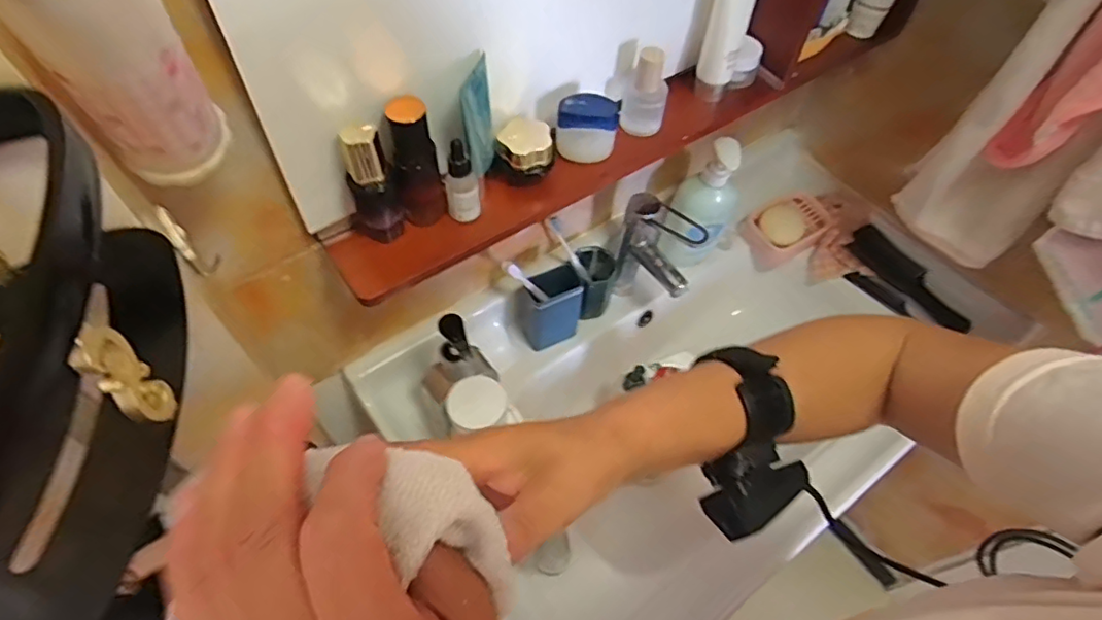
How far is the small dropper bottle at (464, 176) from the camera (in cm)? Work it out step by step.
Opposite edges: (455, 139), (467, 223)
Physical span ≈ 7.7 cm
Span in pixels = √((467 − 455)² + (223 − 139)²) = 85 px
Focal length ≈ 590 px
Depth = focal length × physical span / span in pixels = 590 × 7.7 / 85 = 53.4 cm
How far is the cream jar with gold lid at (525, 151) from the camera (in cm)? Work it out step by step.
Opposite edges: (525, 117), (525, 185)
Physical span ≈ 6.7 cm
Span in pixels = 185 − 117 = 68 px
Depth = focal length × physical span / span in pixels = 590 × 6.7 / 68 = 58.1 cm
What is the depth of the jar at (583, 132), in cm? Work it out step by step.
Opposite edges: (587, 91), (587, 163)
Physical span ≈ 7.2 cm
Span in pixels = 163 − 91 = 72 px
Depth = focal length × physical span / span in pixels = 590 × 7.2 / 72 = 59.0 cm
